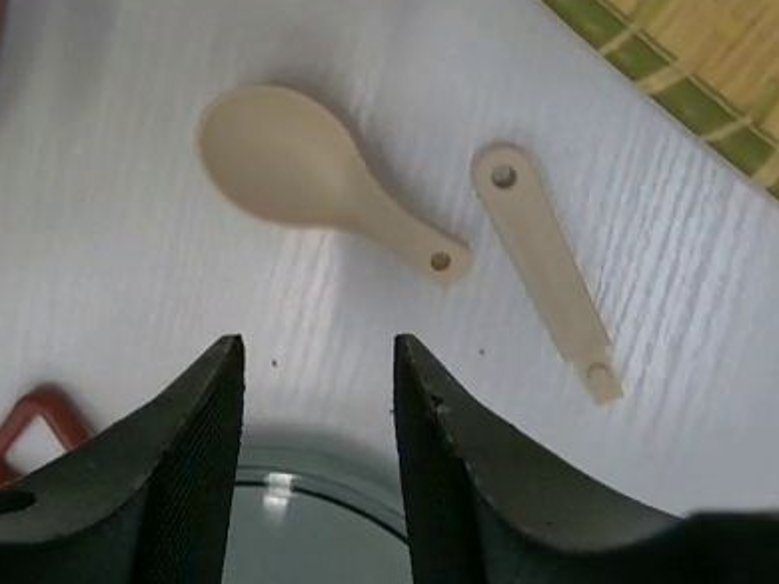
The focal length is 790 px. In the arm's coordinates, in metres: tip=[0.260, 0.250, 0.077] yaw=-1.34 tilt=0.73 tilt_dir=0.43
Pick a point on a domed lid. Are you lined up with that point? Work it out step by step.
Domed lid: pixel (314, 555)
Going straight down, the gripper lands at: (357, 278)
Error right in the image ≈ -0.010 m
Error up in the image ≈ -0.077 m
Image right, in the arm's axes = (cos(yaw), sin(yaw)) = (cos(-1.34), sin(-1.34)) = (0.229, -0.973)
Image up, in the arm's axes = (-sin(yaw), cos(yaw)) = (0.973, 0.229)
Move = error right * image right + error up * image up = -0.010 * (0.229, -0.973) + (-0.077) * (0.973, 0.229) = (-0.077, -0.008) m
New position = tip + move = (0.260, 0.250) + (-0.077, -0.008) = (0.183, 0.242) m
Length of the move = sqrt((-0.077)^2 + (-0.008)^2) = 0.077 m
Lined up (within 0.02 m)? 0.077 >= 0.02, so no
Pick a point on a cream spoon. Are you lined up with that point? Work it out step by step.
Cream spoon: pixel (304, 177)
Going straight down, the gripper lands at: (357, 278)
Error right in the image ≈ -0.013 m
Error up in the image ≈ 0.028 m
Image right, in the arm's axes = (cos(yaw), sin(yaw)) = (cos(-1.34), sin(-1.34)) = (0.229, -0.973)
Image up, in the arm's axes = (-sin(yaw), cos(yaw)) = (0.973, 0.229)
Move = error right * image right + error up * image up = -0.013 * (0.229, -0.973) + 0.028 * (0.973, 0.229) = (0.024, 0.019) m
New position = tip + move = (0.260, 0.250) + (0.024, 0.019) = (0.284, 0.269) m
Length of the move = sqrt(0.024^2 + 0.019^2) = 0.031 m
Lined up (within 0.02 m)? 0.031 >= 0.02, so no
